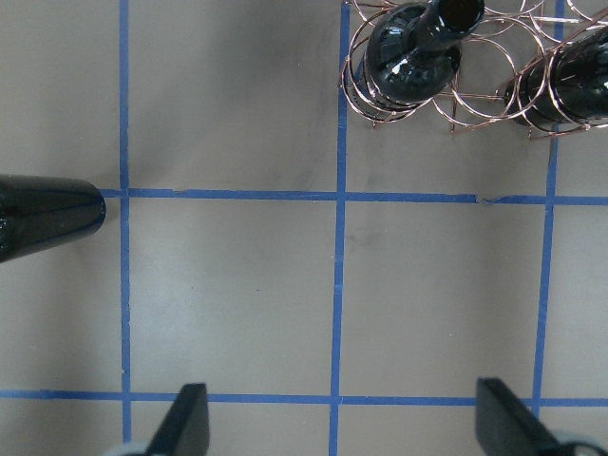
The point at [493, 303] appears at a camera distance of 51 cm.
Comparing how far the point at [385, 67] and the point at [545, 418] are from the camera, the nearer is the point at [385, 67].
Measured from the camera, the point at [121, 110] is 49 cm away.
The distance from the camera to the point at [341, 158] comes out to 49 cm.
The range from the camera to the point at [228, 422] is 52 cm.
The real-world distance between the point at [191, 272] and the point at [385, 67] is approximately 31 cm.
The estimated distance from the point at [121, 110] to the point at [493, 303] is 48 cm.
